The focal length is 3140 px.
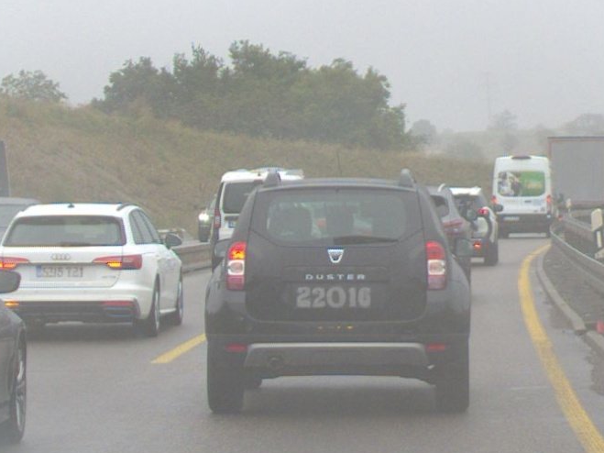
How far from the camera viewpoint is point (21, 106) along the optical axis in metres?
14.4

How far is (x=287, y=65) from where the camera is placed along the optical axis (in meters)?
20.4

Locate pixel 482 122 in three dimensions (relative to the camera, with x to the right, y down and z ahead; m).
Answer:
(0.98, -0.56, 16.92)

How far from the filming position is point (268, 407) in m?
20.8

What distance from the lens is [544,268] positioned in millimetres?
16950

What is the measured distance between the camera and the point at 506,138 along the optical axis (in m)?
17.0

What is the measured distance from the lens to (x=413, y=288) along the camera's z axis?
810 inches

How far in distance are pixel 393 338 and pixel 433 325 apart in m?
0.28

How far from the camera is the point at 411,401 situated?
2048 cm

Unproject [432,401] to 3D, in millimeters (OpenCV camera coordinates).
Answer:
(850, 1133, 20463)

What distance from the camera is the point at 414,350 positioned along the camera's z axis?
20.4 meters

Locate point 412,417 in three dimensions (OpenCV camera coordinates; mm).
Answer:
(733, 1251, 20723)

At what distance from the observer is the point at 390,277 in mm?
20543
